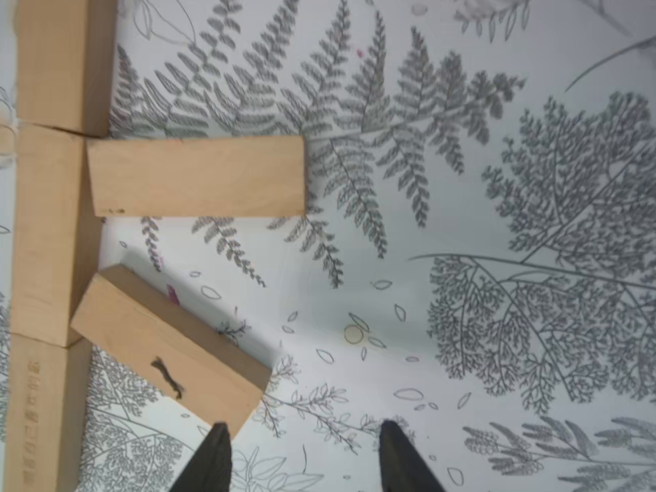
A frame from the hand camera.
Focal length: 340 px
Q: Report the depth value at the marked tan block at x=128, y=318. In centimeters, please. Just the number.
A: 12.7
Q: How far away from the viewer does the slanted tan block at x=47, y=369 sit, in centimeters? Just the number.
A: 13.4
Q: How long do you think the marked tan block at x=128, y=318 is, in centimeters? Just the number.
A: 7.6
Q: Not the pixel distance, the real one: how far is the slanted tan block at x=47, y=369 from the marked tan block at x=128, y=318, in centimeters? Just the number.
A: 4.2
